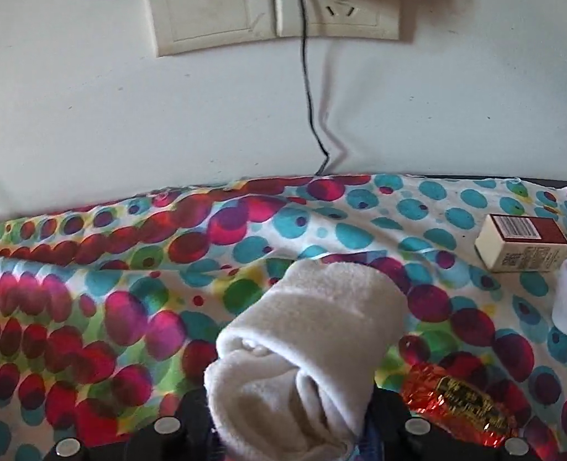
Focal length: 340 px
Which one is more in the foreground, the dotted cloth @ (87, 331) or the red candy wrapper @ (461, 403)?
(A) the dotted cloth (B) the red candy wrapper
(B)
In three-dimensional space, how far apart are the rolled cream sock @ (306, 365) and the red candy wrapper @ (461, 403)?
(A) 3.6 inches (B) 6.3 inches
(A)
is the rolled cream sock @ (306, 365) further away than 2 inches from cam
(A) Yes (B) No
(A)
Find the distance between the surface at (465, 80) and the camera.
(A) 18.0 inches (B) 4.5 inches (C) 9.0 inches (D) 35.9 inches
(C)
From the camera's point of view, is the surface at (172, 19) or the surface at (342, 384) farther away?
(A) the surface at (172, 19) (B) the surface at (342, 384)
(A)
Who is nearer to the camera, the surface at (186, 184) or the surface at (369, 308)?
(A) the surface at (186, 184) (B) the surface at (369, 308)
(B)
